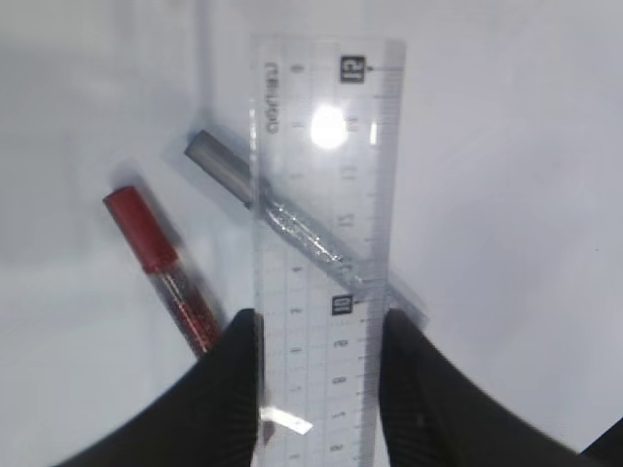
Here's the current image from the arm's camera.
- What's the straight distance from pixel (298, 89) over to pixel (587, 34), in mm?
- Close to 151 mm.
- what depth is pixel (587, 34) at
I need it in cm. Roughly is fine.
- 19 cm, roughly.
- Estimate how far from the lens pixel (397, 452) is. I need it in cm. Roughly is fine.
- 10 cm.
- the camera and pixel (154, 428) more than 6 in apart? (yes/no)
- no
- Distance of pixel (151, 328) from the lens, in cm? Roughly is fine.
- Roughly 20 cm from the viewpoint.
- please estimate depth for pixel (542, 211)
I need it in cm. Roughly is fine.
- Maybe 22 cm.
